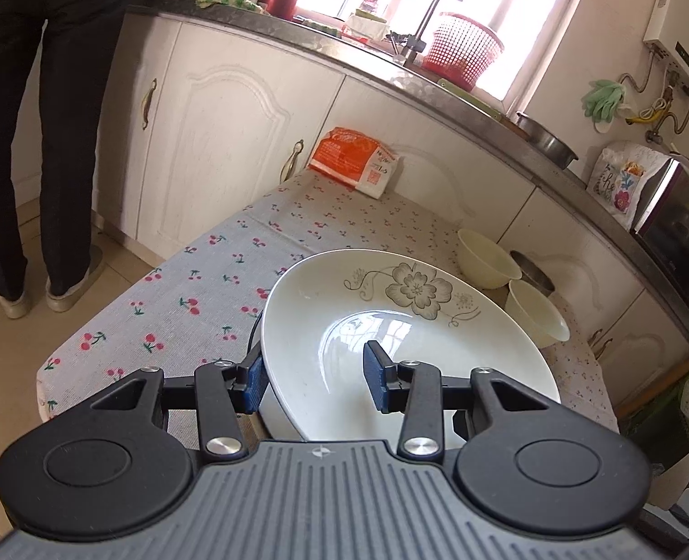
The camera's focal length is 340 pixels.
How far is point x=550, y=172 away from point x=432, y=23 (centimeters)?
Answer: 62.0 centimeters
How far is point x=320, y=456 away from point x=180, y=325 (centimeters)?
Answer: 14.7 centimeters
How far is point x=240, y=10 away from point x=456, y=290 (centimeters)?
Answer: 53.5 centimeters
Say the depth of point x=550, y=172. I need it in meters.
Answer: 0.434 meters
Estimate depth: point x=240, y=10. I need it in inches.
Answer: 15.8 inches
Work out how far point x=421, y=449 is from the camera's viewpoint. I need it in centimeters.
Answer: 6.3 centimeters
